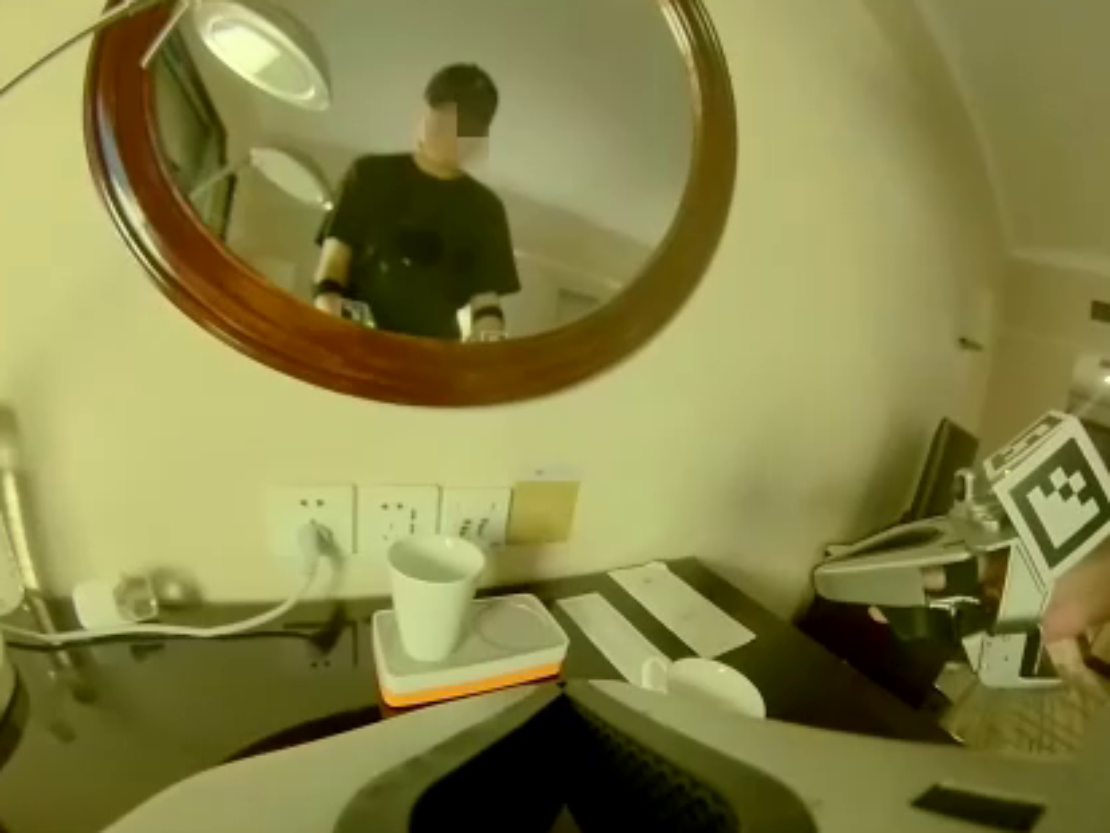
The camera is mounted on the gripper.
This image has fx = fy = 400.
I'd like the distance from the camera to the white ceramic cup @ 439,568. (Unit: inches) Around 14.5 inches.
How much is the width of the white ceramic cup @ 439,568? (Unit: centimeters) Around 6.4 centimeters.
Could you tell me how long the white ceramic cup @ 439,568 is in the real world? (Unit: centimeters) Around 11.6 centimeters.
